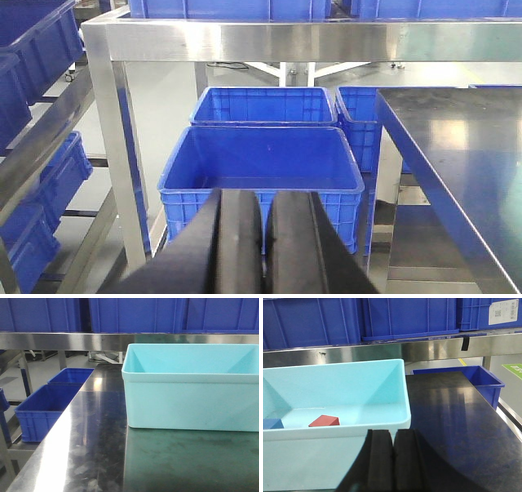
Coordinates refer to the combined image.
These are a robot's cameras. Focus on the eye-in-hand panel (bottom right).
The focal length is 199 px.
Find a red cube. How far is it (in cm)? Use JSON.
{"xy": [324, 420], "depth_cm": 34.1}
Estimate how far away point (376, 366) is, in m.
0.422
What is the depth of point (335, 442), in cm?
21.9
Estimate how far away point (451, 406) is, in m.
0.431
